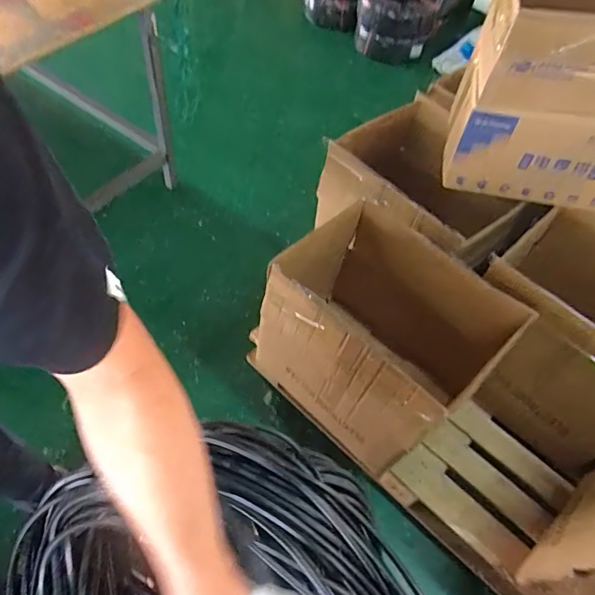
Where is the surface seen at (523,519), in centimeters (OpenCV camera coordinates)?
(55.9, 56.3, 114.3)

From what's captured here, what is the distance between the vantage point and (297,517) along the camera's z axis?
58.5cm

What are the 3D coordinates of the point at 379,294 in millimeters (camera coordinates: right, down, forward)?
(222, 5, 1343)

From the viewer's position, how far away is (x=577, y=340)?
105.4cm

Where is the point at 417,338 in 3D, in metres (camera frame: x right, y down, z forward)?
(0.324, 0.126, 1.321)

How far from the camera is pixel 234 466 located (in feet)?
1.962

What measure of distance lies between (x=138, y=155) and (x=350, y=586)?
177.8 centimetres

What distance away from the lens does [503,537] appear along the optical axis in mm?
1097

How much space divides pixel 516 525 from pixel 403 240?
0.755 m

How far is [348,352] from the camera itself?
956mm

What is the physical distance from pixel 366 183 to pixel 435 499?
2.701 ft

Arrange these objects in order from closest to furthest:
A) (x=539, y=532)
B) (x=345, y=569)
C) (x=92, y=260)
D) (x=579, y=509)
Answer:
(x=92, y=260)
(x=345, y=569)
(x=579, y=509)
(x=539, y=532)

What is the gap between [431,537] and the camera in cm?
118.5

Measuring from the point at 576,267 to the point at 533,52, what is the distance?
0.584 meters

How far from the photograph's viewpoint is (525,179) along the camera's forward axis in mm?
1172

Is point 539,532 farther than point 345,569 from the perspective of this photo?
Yes

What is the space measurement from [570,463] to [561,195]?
0.644 metres

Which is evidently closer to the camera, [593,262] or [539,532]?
[539,532]

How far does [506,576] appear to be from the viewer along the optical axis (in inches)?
41.06

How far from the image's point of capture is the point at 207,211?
5.907 feet

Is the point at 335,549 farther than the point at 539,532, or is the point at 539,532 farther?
the point at 539,532

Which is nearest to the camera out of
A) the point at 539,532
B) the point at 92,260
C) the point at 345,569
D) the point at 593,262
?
the point at 92,260

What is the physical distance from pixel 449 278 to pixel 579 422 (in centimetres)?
46.0
